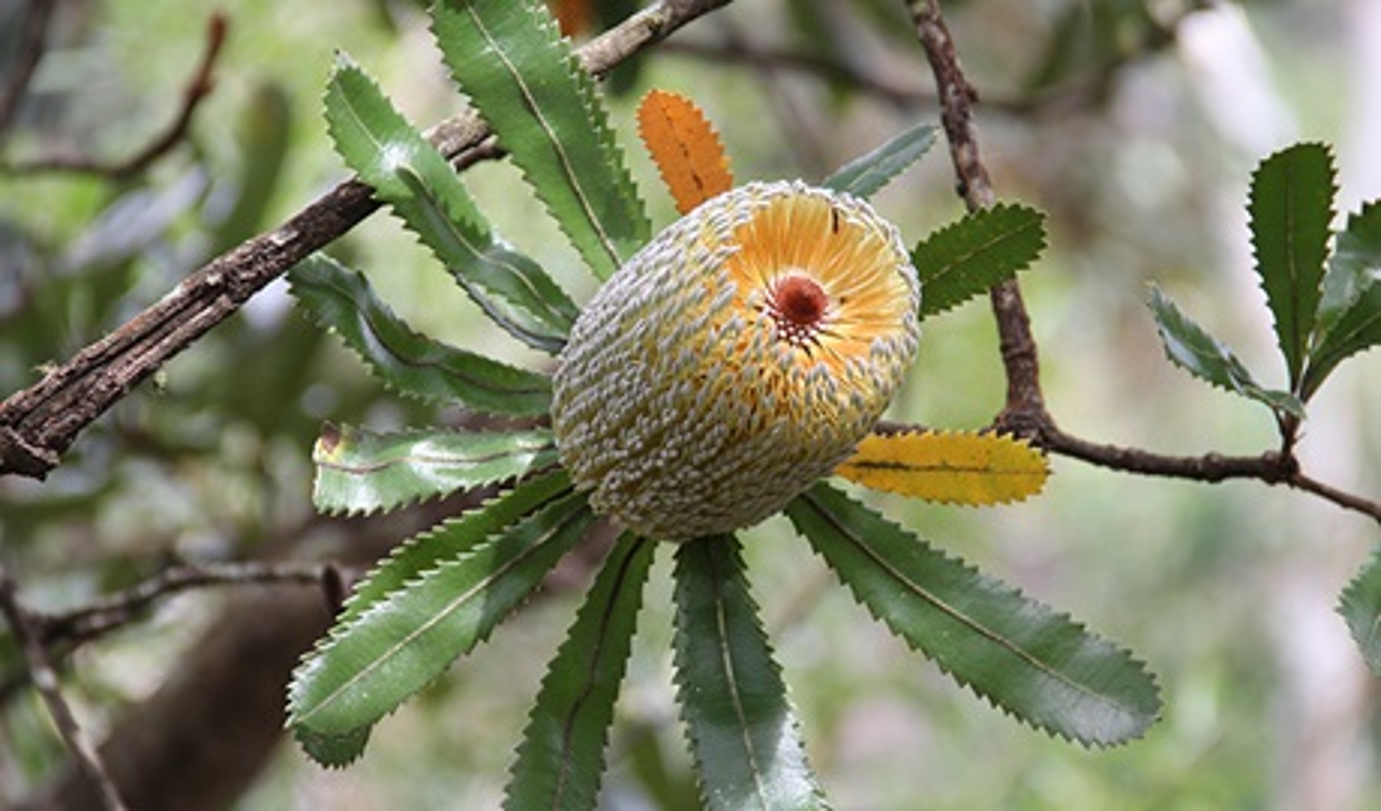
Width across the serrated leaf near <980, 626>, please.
0.025 meters
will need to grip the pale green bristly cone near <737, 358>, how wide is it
0.092 meters
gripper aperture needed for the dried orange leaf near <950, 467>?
0.017 meters
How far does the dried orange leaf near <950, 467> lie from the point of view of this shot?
0.673 meters
